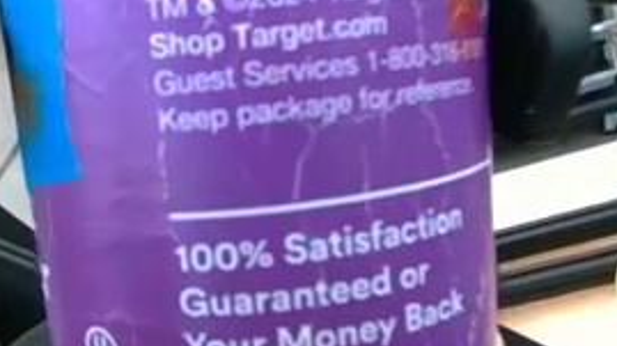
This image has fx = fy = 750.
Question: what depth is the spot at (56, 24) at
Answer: 6.3 cm

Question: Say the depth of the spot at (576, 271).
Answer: 59.1 cm

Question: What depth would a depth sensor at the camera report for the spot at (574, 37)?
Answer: 7.3 cm

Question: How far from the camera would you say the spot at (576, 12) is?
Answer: 7.4 cm

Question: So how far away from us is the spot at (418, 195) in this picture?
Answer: 6.7 cm

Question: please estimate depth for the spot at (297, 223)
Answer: 6.2 cm

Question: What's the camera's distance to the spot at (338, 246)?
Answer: 6.3 cm

